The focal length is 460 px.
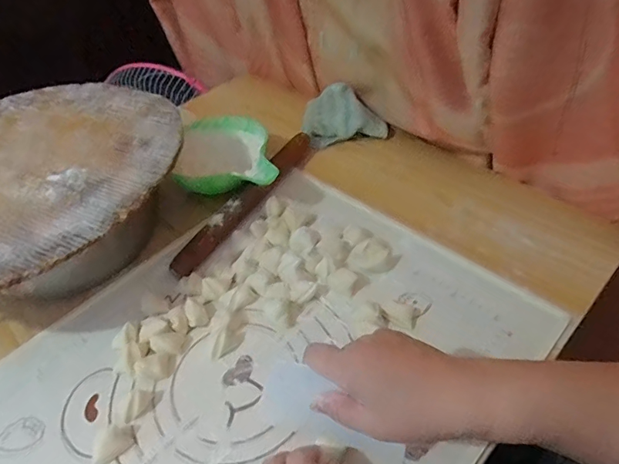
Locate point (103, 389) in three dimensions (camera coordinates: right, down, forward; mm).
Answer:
(-198, 152, 439)

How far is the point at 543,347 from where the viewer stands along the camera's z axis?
42.8cm

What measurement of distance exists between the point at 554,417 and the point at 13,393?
47.4 cm

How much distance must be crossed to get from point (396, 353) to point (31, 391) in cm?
36.7

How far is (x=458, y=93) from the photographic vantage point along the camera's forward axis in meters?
0.546

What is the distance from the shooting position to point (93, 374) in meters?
0.451

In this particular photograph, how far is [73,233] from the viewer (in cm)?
41.0

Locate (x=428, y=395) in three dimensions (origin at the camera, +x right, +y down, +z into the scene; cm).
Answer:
(7.5, 10.3, 29.1)

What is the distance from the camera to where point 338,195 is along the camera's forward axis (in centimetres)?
61.4

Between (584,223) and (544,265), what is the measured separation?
0.336 ft

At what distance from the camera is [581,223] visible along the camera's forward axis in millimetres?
553

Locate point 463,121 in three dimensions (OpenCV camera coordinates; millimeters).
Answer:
(191, -137, 569)

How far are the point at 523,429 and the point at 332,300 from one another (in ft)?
0.764

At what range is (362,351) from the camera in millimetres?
316

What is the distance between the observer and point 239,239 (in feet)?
1.788

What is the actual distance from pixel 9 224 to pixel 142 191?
0.125 m

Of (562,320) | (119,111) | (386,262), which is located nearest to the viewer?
(562,320)

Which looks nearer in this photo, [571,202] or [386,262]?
[386,262]

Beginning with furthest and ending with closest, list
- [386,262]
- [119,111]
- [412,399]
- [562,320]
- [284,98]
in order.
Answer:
[284,98], [119,111], [386,262], [562,320], [412,399]

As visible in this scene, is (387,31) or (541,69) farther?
(387,31)

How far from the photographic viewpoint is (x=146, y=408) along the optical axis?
0.422 m

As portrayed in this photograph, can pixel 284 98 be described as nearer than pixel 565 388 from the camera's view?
No

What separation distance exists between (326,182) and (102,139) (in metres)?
0.290
